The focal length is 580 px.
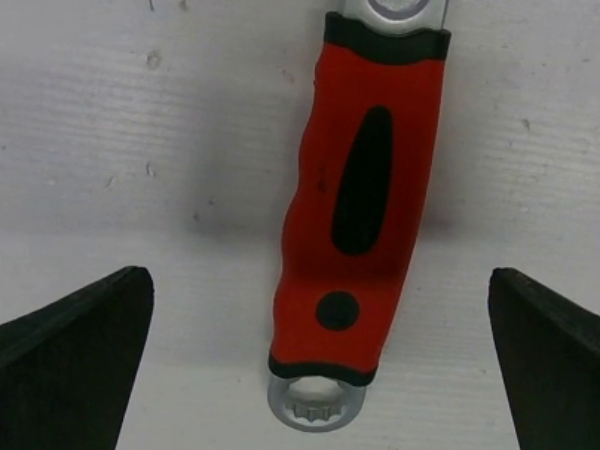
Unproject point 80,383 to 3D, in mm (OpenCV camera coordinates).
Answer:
(-42, 30, 114)

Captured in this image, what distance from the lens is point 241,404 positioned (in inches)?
8.00

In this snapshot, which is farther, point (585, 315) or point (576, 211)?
point (576, 211)

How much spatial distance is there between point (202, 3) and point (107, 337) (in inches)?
3.18

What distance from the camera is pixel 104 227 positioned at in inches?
6.84

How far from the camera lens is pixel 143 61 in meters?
0.149

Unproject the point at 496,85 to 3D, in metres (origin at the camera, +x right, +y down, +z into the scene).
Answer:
(0.050, -0.036, 0.145)

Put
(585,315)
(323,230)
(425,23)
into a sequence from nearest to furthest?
(585,315) → (425,23) → (323,230)

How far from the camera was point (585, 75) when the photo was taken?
0.142 m

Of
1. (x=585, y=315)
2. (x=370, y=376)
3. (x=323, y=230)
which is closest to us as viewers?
(x=585, y=315)

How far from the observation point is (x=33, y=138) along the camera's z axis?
0.162 metres

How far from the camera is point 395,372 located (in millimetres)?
192

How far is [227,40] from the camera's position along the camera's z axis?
14.5cm

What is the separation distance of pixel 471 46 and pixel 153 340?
13.2cm

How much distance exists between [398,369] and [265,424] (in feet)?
0.173

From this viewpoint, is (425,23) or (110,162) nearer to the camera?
(425,23)

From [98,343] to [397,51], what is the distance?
9.0 centimetres

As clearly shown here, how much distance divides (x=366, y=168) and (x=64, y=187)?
87mm

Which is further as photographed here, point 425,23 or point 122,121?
point 122,121

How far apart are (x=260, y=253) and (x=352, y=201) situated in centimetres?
3.9

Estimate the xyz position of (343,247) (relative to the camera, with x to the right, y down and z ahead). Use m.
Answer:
(0.012, 0.006, 0.154)

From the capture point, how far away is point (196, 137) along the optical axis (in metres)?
0.158

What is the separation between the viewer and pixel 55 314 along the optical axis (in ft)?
0.366
